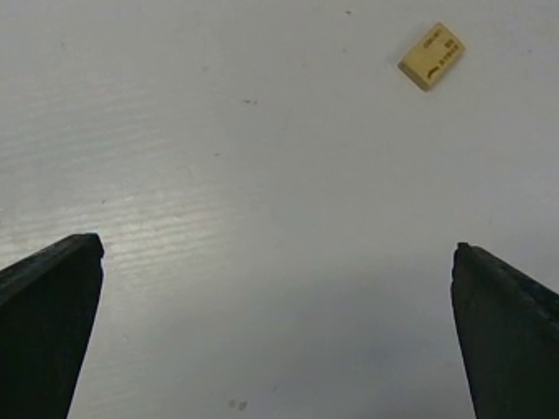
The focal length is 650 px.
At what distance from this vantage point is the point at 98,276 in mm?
153

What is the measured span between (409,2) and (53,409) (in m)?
0.31

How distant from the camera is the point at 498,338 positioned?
0.11 metres

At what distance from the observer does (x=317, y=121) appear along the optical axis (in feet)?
1.17

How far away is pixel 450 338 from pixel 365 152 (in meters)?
0.11

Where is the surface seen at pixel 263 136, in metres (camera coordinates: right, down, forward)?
(-0.009, -0.040, 0.353)

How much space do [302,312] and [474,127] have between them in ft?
0.47

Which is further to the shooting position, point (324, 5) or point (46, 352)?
point (324, 5)

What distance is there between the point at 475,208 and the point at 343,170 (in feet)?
0.25

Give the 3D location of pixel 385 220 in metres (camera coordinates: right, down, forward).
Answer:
(0.058, 0.006, 0.354)

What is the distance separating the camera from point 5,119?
13.45 inches

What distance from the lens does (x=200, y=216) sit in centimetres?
34.5

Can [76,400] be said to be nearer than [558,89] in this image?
Yes

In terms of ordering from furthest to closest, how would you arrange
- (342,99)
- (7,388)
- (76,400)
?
1. (342,99)
2. (76,400)
3. (7,388)

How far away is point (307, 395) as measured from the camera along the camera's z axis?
1.118ft

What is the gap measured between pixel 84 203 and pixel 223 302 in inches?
3.50

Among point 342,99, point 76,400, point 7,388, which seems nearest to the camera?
point 7,388

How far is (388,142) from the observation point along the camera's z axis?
358mm

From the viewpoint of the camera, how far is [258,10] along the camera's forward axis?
0.36 m

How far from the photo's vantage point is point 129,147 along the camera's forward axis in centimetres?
34.6

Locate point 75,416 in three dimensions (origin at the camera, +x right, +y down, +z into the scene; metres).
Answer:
(-0.102, 0.103, 0.330)

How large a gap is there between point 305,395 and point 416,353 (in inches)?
2.48

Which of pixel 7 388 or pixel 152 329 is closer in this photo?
pixel 7 388
